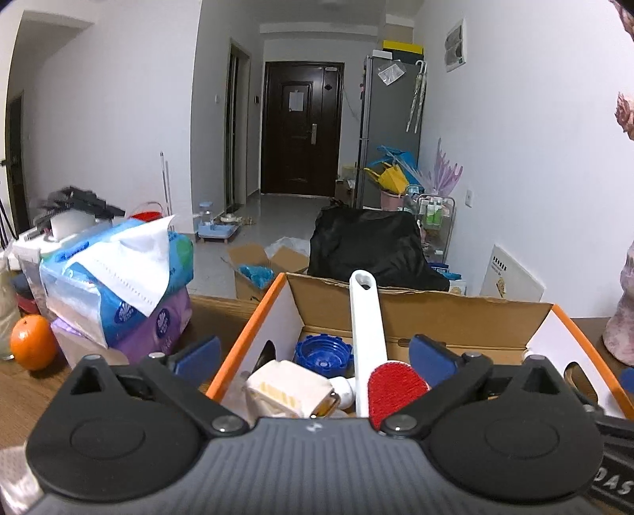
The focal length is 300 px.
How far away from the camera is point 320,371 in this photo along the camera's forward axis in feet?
0.830

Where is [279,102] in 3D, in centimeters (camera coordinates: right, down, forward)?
(-53.1, -239.2, 389.7)

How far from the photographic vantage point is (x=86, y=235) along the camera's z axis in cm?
24.1

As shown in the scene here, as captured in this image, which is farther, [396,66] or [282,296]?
[396,66]

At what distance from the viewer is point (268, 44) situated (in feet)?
11.442

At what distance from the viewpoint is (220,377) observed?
16.6 cm

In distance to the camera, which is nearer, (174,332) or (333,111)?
(174,332)

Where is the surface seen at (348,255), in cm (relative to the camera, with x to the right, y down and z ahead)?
(14.4, -3.8, 129.2)

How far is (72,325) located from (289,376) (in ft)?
0.646

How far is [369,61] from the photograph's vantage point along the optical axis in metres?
2.197

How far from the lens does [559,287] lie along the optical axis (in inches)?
28.38

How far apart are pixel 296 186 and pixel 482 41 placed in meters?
3.559

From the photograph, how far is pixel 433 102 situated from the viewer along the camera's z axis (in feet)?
6.697

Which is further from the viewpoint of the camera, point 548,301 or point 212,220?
point 212,220

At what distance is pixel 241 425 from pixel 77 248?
24.6cm

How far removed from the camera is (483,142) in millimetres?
1280

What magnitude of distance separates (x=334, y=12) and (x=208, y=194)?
2.878 meters

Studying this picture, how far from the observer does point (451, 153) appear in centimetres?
173.5

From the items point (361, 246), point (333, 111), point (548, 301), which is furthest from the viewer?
point (333, 111)

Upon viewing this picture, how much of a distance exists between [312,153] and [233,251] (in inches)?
115.82

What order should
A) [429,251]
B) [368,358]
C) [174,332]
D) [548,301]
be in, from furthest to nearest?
[429,251] > [548,301] > [174,332] > [368,358]

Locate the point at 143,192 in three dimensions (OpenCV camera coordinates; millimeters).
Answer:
(-1561, -652, 2302)

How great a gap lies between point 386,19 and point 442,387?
3.795 meters
